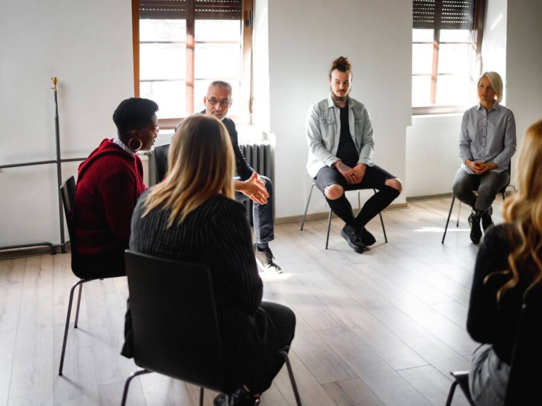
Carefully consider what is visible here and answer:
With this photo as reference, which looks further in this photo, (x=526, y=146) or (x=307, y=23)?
(x=307, y=23)

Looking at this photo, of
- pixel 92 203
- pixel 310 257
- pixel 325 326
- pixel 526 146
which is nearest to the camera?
pixel 526 146

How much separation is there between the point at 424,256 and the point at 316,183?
972 mm

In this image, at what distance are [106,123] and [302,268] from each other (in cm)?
183

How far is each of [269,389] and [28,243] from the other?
2720mm

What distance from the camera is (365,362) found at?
297 centimetres

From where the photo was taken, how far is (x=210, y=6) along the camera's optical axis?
5338mm

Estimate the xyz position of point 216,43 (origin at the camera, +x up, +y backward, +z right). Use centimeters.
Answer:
(135, -545, -46)

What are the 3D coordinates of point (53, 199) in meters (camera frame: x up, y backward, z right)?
(0.03, -4.77, -1.60)

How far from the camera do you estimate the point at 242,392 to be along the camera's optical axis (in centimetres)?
247

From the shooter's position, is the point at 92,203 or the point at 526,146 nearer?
the point at 526,146

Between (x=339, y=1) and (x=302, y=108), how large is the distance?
3.11 ft

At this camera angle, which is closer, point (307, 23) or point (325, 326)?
point (325, 326)

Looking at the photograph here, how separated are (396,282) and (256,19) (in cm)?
265

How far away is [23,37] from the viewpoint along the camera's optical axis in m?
4.53

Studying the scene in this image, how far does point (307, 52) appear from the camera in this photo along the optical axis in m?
5.39

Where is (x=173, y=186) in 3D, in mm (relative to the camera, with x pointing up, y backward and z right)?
(51, -1999, -301)

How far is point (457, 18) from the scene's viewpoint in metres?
6.25

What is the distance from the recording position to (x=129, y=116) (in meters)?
2.90

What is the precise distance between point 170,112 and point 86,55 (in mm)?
949

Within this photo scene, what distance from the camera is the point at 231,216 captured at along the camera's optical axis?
1.90 meters

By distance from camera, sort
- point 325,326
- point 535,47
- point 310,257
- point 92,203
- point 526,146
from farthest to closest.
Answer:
point 535,47
point 310,257
point 325,326
point 92,203
point 526,146

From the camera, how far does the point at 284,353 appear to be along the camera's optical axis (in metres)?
2.11
